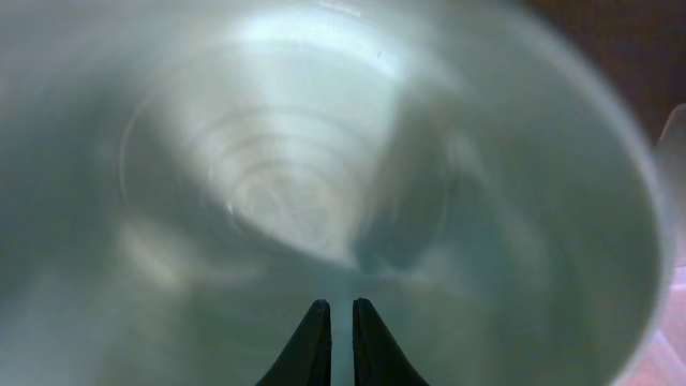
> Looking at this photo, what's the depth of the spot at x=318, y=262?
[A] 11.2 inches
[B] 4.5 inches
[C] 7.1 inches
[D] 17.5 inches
B
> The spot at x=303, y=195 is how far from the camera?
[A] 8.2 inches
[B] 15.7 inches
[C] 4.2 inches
C
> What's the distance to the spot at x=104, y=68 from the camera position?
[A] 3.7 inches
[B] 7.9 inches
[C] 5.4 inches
A
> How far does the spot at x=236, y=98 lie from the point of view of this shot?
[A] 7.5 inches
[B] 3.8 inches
B
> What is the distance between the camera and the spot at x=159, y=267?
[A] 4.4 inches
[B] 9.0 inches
A
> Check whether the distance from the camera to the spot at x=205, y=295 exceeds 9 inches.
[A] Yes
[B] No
B
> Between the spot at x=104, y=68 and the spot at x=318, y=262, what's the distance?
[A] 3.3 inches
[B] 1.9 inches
A
